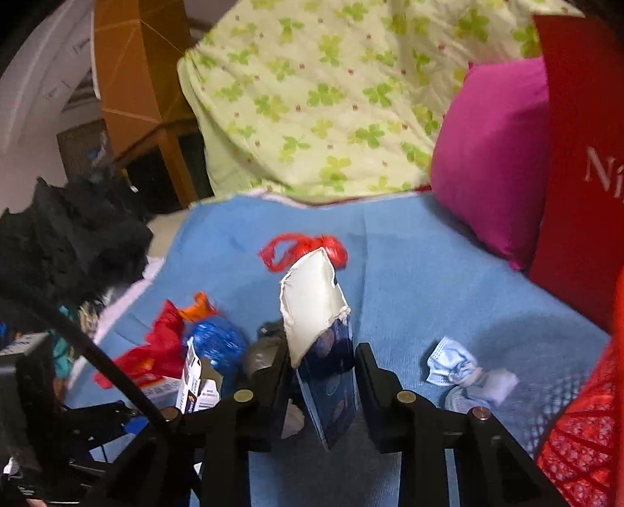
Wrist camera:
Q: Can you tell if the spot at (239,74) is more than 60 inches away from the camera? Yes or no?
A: no
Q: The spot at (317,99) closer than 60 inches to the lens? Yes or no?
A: yes
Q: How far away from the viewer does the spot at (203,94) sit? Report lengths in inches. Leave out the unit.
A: 32.0
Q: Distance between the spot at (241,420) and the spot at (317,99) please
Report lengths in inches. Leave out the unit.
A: 37.3
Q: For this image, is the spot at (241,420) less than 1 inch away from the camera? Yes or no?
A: no
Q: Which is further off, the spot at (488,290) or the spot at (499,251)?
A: spot at (499,251)
